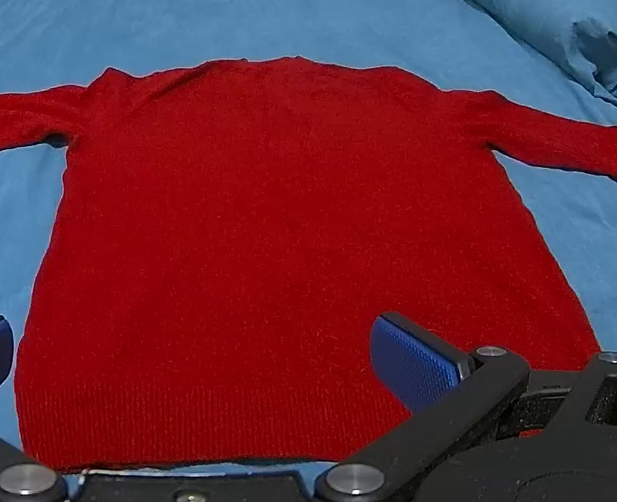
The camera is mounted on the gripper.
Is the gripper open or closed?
The gripper is open.
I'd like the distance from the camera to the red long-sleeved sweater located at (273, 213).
0.504 meters
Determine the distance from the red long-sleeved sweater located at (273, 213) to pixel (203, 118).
0.181 meters
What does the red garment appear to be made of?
Knitted yarn
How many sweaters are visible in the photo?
One sweater
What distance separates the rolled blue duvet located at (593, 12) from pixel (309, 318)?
0.698 meters
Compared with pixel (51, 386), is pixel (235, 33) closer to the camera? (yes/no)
No
